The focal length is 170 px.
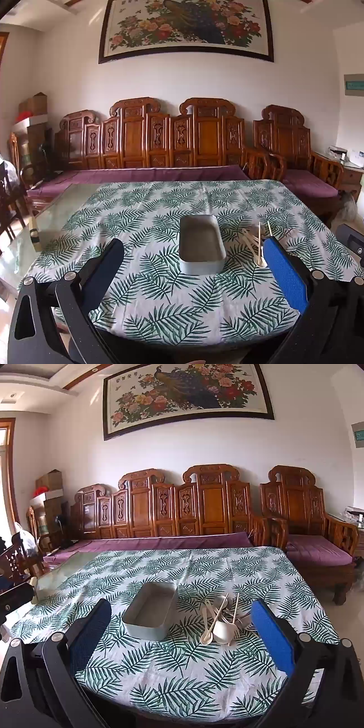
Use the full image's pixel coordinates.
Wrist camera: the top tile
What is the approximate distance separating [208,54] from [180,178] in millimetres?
1258

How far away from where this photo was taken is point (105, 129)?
159.7 centimetres

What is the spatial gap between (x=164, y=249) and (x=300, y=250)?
0.453 meters

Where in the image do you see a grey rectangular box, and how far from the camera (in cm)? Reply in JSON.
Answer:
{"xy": [201, 245], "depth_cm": 51.2}

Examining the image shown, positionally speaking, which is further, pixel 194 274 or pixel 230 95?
pixel 230 95

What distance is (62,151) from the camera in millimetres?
1648

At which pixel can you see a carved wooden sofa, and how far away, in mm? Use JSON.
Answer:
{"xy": [166, 157], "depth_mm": 1608}

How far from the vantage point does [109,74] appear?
1440 millimetres

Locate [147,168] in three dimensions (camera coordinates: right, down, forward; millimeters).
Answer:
(-335, -130, 1618)

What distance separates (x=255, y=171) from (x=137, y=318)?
1.201 m

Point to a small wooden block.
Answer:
[35,235]

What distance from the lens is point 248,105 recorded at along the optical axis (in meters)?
1.505

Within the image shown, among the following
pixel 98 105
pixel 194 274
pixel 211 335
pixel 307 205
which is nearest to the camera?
pixel 211 335

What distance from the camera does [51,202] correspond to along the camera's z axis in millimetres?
776

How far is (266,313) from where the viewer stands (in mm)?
272

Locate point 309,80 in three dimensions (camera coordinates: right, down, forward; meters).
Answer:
(1.413, -1.191, 1.312)

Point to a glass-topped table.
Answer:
(62,207)

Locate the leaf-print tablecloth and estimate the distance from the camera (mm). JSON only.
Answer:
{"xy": [166, 294], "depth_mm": 352}

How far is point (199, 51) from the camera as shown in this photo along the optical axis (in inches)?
51.96

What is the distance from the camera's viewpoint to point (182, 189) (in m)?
0.900

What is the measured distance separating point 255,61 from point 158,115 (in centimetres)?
115.0

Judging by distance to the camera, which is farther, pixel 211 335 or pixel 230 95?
pixel 230 95
